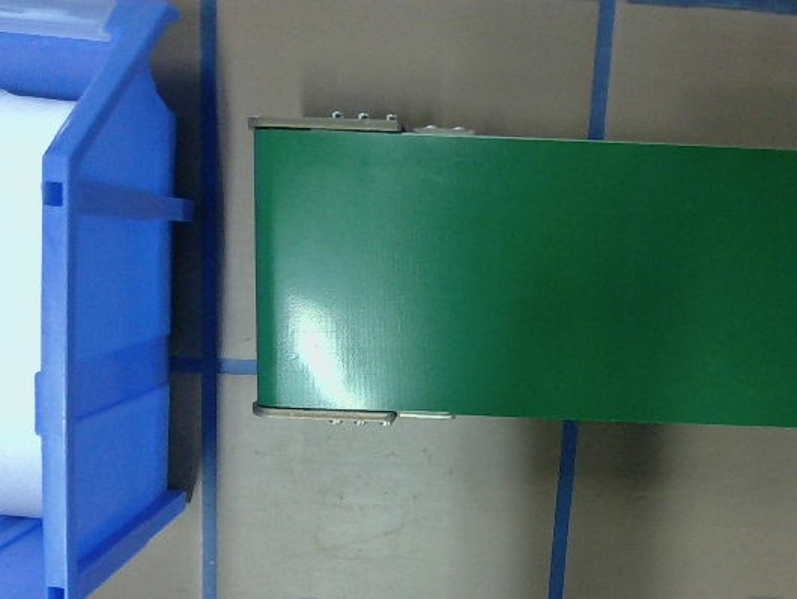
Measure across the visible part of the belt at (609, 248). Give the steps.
True span ≈ 14.9 cm
Edges: (603, 420), (613, 143)
Apparent span = sqrt((613 - 603)^2 + (420 - 143)^2) = 277 px
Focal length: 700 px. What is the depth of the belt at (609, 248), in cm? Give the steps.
Depth = focal length * true span / apparent span = 700 * 14.9 / 277 = 37.7 cm
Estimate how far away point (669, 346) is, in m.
0.383
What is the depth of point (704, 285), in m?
0.378
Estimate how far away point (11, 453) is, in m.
0.433
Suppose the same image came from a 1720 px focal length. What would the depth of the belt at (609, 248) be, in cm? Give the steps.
Depth = focal length * true span / apparent span = 1720 * 14.9 / 277 = 92.5 cm
